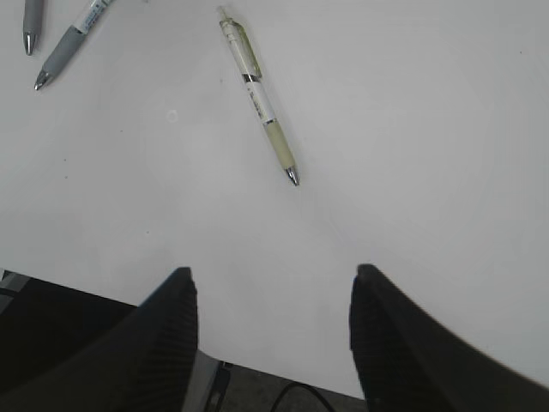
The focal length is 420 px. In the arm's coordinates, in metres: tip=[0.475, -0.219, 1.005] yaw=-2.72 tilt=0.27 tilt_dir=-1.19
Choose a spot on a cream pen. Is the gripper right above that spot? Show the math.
Cream pen: pixel (258, 98)
Spot straight below the gripper: (263, 178)
Offset right in the picture ≈ -0.004 m
Offset up in the picture ≈ 0.063 m
Picture right, in the arm's axes = (cos(yaw), sin(yaw)) = (cos(-2.72), sin(-2.72)) = (-0.912, -0.409)
Picture up, in the arm's axes = (-sin(yaw), cos(yaw)) = (0.409, -0.912)
Move = offset right · picture right + offset up · picture up = -0.004 · (-0.912, -0.409) + 0.063 · (0.409, -0.912) = (0.029, -0.056) m
New position = tip + move = (0.475, -0.219) + (0.029, -0.056) = (0.504, -0.275) m
Length of the move = √(0.029² + (-0.056)²) = 0.063 m
Lined up (within 0.02 m)? 0.063 ≥ 0.02, so no
